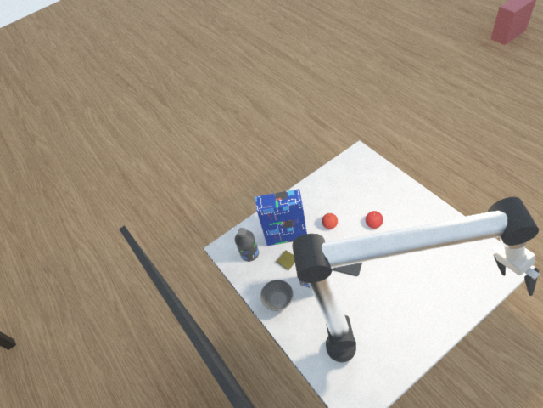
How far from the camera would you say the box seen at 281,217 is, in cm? Around 148 cm.
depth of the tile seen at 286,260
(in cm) Somewhere near 155 cm.
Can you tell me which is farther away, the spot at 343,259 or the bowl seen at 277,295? The bowl seen at 277,295 is the more distant one.
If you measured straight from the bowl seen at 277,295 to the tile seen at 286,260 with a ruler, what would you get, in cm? Somewhere around 13 cm.
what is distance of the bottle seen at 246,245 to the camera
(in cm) Looks like 150 cm.
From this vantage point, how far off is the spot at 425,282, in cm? The camera is 144 cm from the spot at 425,282.
